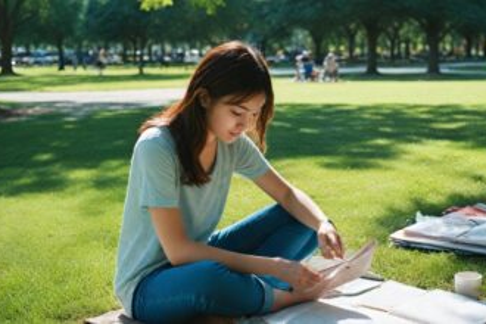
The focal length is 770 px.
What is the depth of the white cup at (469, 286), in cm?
422.7
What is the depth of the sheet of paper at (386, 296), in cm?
427.0
